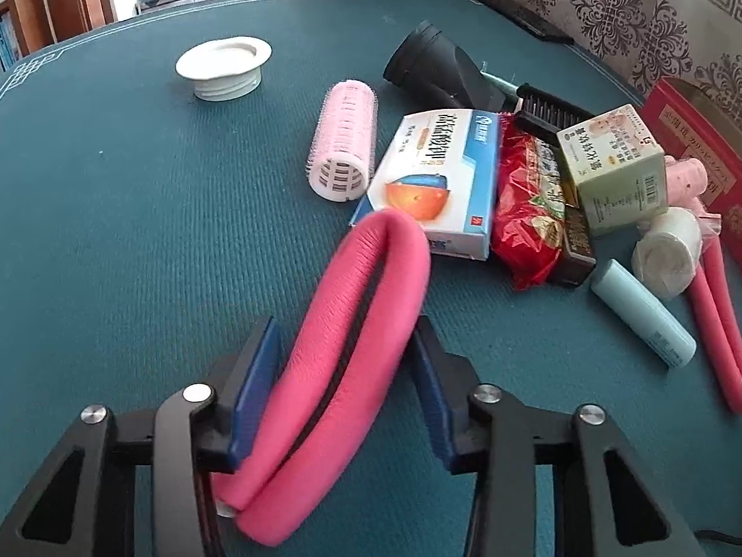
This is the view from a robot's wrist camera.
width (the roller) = 0.03 m
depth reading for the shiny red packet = 0.14 m
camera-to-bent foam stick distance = 0.11 m
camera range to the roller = 0.16 m
